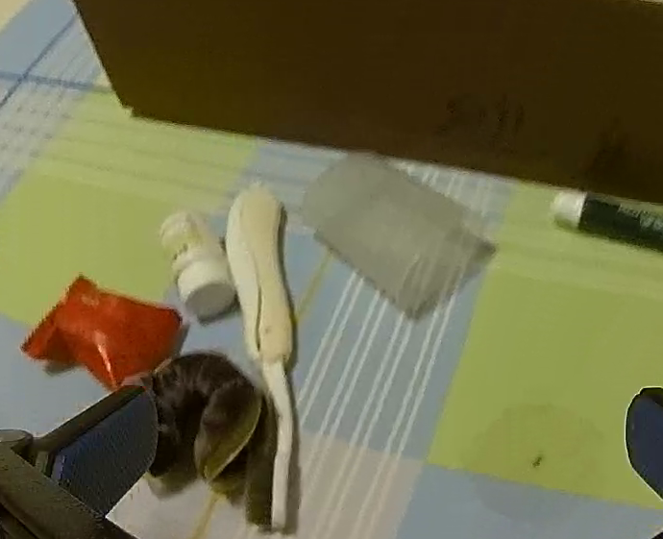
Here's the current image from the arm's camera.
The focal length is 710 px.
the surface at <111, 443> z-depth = 11.3 cm
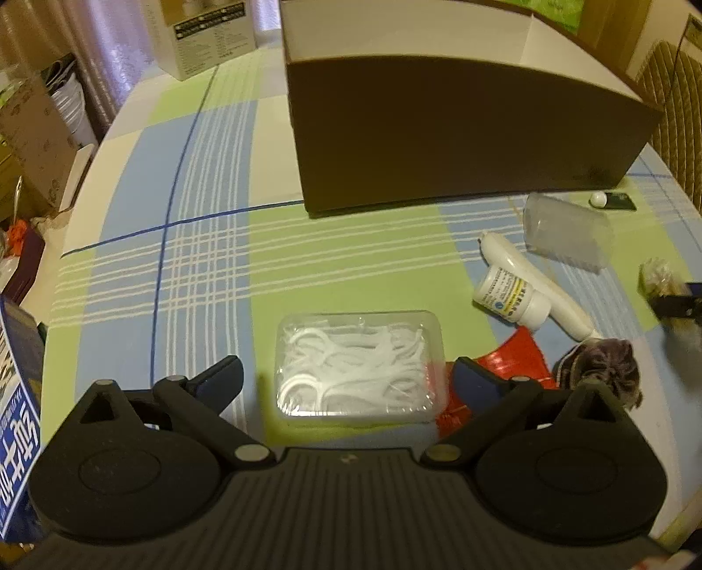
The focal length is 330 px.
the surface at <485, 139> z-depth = 19.3 cm
